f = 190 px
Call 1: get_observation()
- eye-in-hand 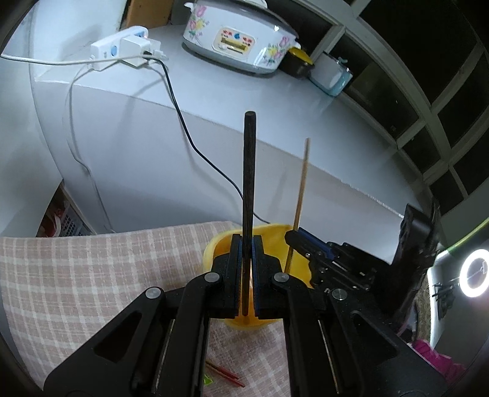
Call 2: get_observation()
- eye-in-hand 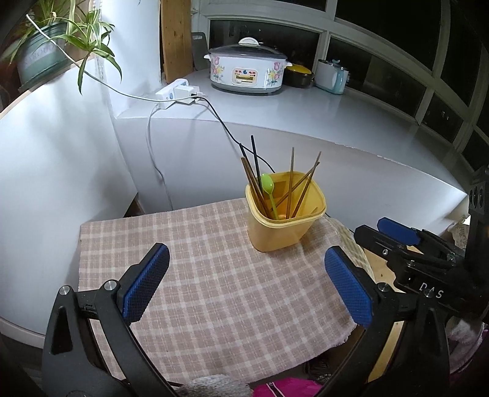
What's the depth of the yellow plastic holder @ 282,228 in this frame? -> Maybe 312 mm.
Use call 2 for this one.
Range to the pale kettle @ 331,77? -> It's about 686 mm away.
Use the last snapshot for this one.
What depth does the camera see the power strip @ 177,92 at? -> The camera is 433 mm from the power strip @ 177,92.
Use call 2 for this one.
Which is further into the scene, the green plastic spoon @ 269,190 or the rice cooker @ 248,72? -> Looks like the rice cooker.
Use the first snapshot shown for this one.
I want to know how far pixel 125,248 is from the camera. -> 250 mm, roughly.
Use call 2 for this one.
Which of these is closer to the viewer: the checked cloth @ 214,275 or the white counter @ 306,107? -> The checked cloth.
